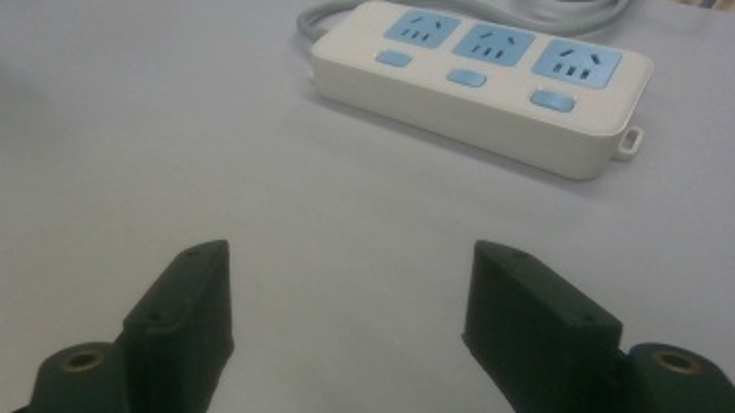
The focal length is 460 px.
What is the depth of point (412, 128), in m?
0.253
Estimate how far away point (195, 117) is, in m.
0.284
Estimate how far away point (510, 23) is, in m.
0.299
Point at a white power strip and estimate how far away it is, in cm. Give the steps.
Location: (527, 92)
Opposite edges: (313, 54), (628, 120)
Apparent size = sqrt((628 - 313)**2 + (120 - 54)**2) = 322 px
Actual size ~ 15.9 cm
Distance from the camera = focal length * actual size / apparent size = 460 * 15.9 / 322 = 22.7 cm
